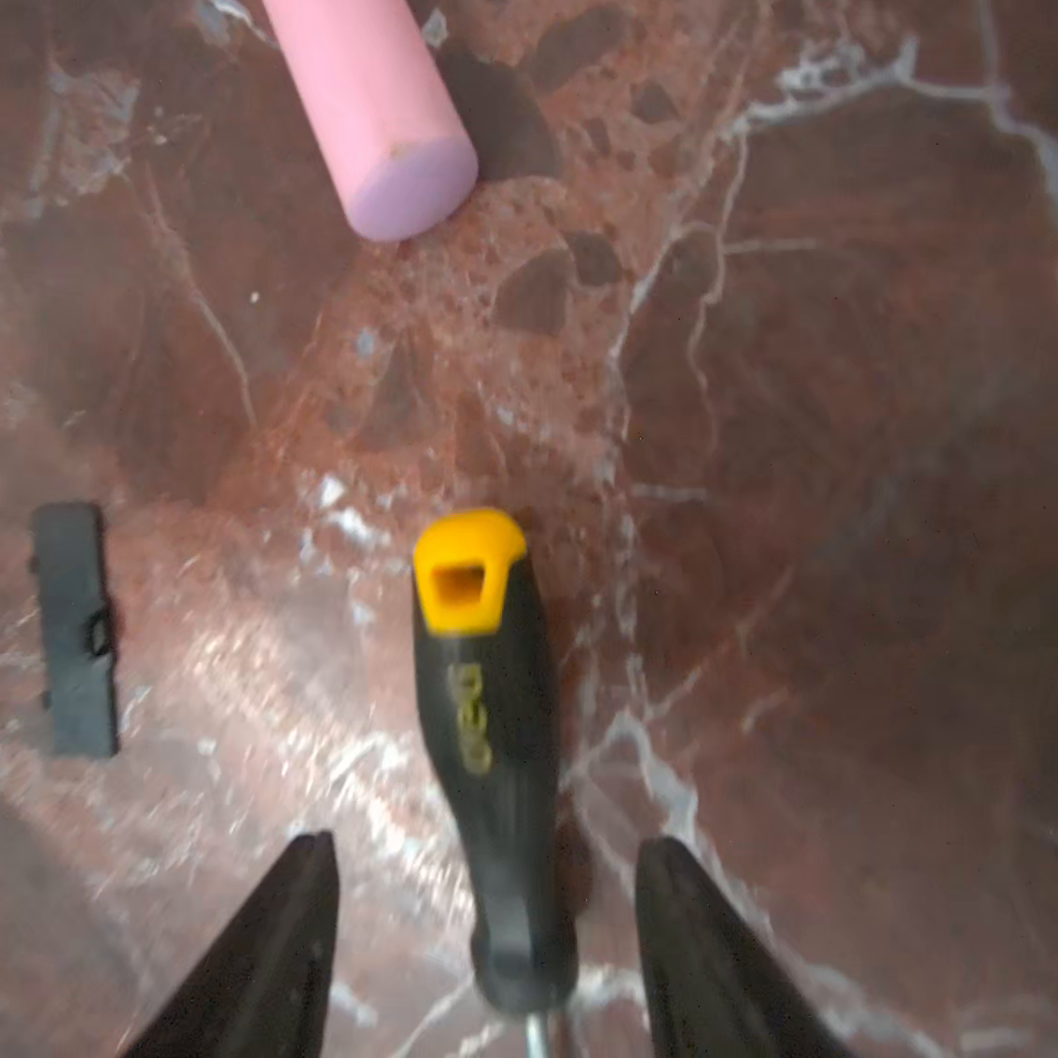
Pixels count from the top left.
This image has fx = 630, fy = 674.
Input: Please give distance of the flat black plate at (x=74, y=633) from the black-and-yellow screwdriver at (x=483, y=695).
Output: Roughly 0.107 metres in a straight line.
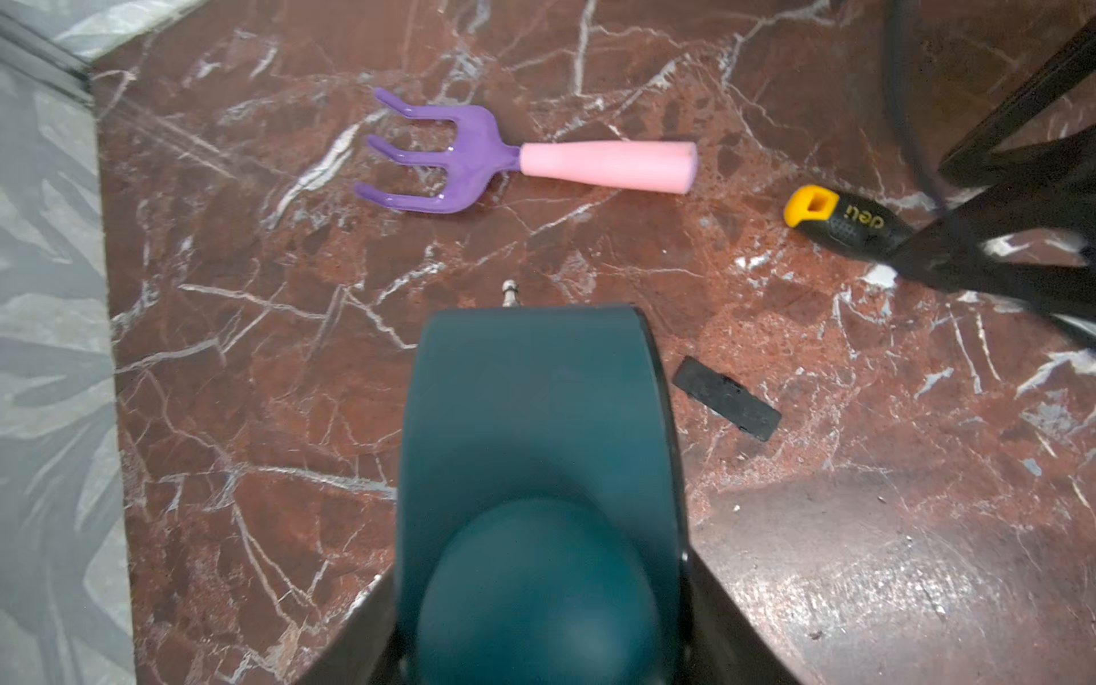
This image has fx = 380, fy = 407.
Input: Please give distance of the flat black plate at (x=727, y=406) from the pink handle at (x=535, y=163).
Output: Roughly 0.174 metres in a straight line.
